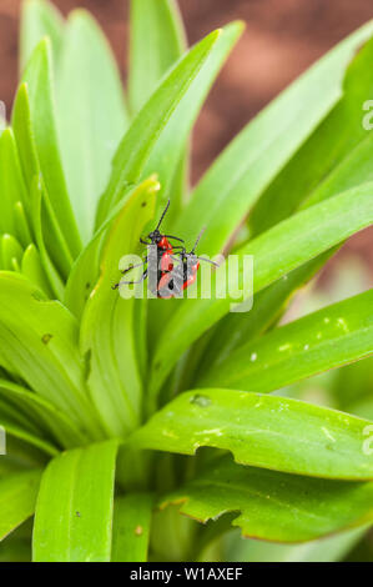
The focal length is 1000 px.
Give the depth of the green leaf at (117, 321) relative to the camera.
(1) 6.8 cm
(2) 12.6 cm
(2)
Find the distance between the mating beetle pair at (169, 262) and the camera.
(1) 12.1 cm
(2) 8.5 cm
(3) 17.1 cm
(1)
